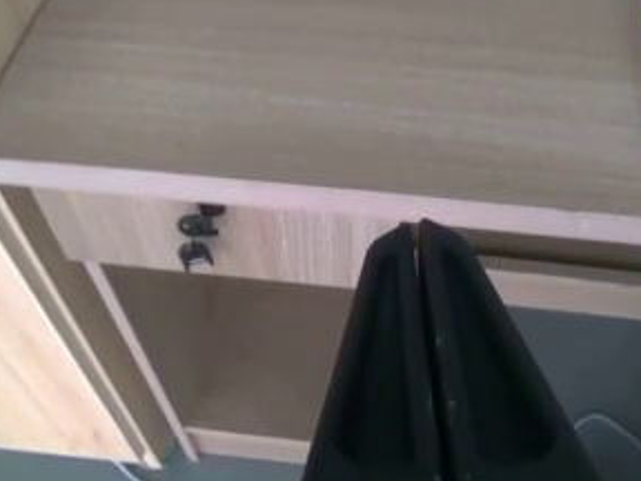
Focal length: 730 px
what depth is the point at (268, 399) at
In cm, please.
99.3
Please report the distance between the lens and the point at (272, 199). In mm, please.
501
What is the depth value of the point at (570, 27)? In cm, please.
58.7
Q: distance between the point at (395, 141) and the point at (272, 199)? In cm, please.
9.3
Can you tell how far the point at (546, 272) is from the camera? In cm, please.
56.5
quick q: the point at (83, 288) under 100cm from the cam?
yep
